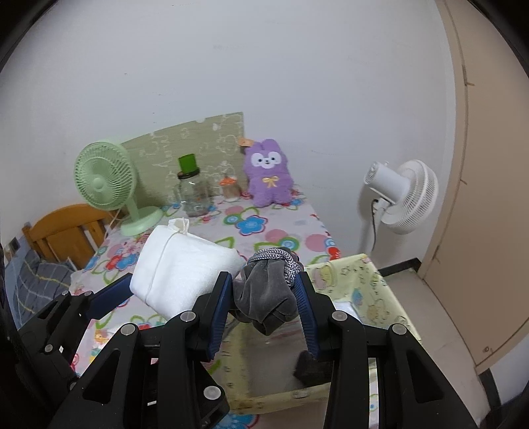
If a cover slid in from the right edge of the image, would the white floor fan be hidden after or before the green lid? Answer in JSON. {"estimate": "before"}
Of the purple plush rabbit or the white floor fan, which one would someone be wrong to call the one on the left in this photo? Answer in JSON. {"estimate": "the white floor fan"}
